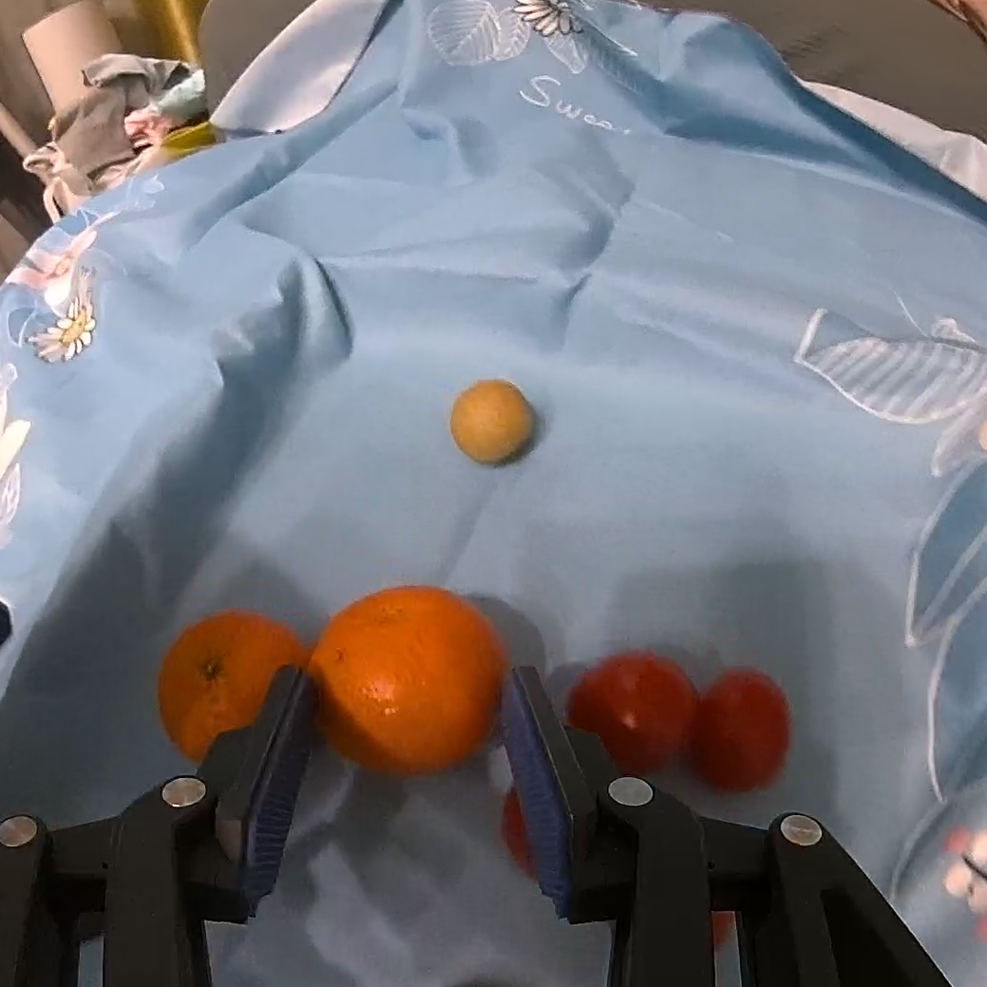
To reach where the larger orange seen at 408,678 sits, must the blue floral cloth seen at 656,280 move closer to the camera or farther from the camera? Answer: closer
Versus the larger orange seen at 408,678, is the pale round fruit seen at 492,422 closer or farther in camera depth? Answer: farther
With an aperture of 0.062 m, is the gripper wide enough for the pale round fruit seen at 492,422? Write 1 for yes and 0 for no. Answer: 1
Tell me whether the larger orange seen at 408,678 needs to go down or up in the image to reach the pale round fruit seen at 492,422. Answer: up
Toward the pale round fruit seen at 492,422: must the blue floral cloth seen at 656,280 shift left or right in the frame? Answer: left
